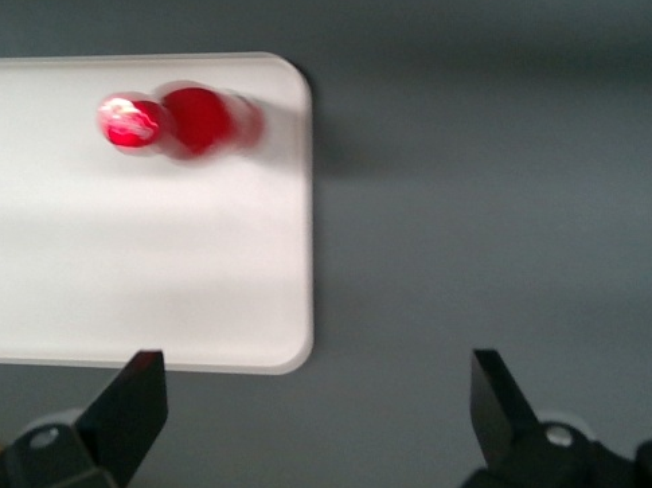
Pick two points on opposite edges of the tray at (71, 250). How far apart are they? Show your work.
Actual size: about 27.0 cm
Edges: (110, 58), (110, 366)
Size in the image = 366 - 58 = 308 px
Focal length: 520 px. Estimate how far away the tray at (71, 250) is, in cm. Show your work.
Depth = focal length * actual size / size in the image = 520 * 27.0 / 308 = 45.6 cm
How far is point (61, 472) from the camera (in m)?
0.08
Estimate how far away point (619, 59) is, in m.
0.41
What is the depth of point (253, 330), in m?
0.45
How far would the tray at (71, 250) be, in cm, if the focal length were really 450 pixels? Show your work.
Depth = focal length * actual size / size in the image = 450 * 27.0 / 308 = 39.4 cm
